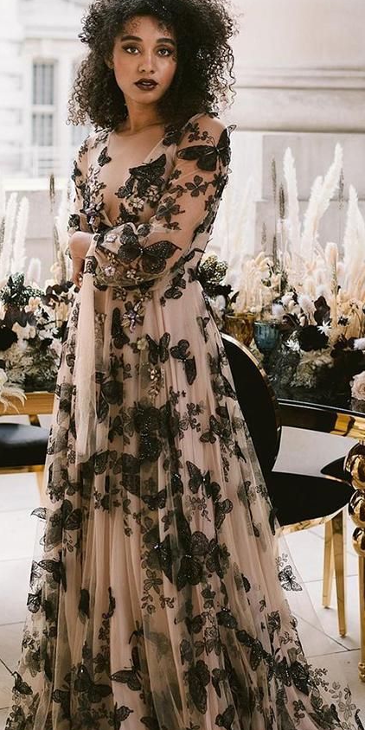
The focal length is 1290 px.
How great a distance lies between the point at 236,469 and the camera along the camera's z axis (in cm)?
278

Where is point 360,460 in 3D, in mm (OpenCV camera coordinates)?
(478, 257, 3461)

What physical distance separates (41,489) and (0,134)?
25.7 ft

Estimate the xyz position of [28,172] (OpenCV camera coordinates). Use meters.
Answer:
(-1.47, -1.85, 12.35)

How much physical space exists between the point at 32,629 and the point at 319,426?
969mm

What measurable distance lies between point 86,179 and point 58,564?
0.86m

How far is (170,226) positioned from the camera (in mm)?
2658

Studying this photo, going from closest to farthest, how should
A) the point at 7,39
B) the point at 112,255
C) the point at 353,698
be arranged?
1. the point at 112,255
2. the point at 353,698
3. the point at 7,39

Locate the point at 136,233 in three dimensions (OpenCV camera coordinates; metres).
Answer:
(-0.10, -0.27, 2.66)

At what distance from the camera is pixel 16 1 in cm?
1133

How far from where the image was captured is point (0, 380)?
3.50m

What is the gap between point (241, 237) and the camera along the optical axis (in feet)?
13.8

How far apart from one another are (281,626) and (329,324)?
1.08 m

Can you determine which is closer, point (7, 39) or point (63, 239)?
point (63, 239)

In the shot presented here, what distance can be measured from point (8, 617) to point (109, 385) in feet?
4.84

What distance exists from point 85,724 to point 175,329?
86 cm

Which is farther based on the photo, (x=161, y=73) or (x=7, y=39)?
(x=7, y=39)

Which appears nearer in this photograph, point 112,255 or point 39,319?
point 112,255

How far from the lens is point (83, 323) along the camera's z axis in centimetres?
275

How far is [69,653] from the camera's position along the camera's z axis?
2778mm

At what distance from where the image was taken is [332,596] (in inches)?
166

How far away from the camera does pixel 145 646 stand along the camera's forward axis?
8.79 ft

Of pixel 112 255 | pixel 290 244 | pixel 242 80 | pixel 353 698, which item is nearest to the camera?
pixel 112 255
